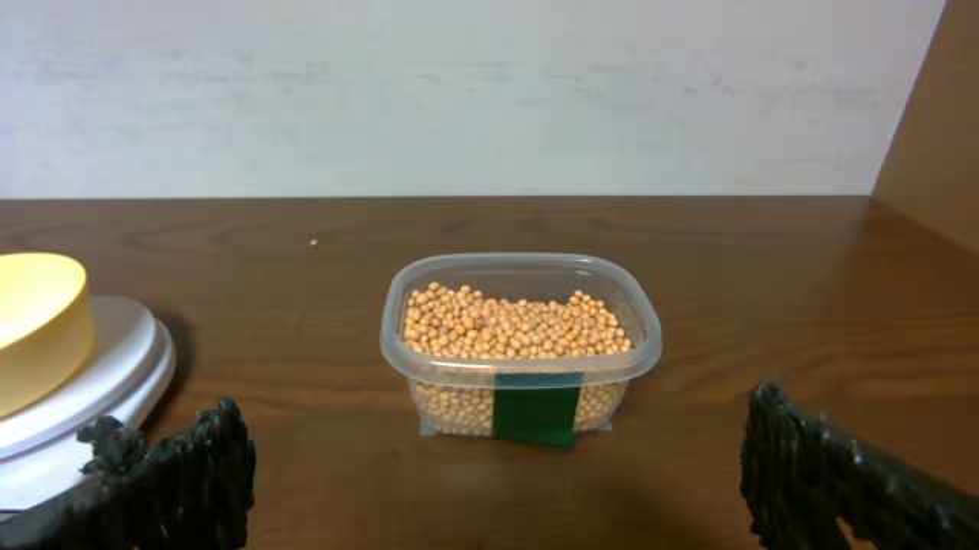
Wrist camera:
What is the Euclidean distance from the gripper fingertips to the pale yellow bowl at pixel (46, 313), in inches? Approximately 11.7 inches.
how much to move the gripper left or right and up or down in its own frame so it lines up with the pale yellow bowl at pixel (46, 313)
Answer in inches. Left: 9.5 inches, down: 2.4 inches.
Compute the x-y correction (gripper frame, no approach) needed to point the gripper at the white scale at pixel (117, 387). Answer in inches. Left: 8.5 inches, down: 4.3 inches.
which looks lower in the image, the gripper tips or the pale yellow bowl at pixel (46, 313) The gripper tips.
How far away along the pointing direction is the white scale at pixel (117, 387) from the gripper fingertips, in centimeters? Approximately 15.9 centimeters.
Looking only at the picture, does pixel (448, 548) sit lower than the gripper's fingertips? Yes.
